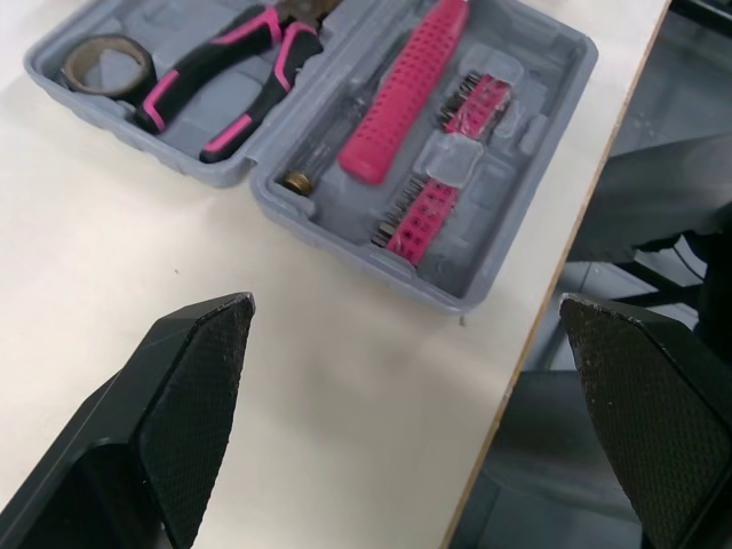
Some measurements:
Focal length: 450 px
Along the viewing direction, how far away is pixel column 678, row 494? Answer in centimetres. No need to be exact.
7
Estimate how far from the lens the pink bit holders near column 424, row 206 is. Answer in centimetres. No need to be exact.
21
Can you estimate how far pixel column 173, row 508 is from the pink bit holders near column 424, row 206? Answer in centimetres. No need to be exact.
17
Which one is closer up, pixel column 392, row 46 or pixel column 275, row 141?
pixel column 275, row 141
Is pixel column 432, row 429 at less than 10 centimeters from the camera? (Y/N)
N
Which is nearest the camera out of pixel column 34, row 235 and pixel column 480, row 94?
pixel column 34, row 235
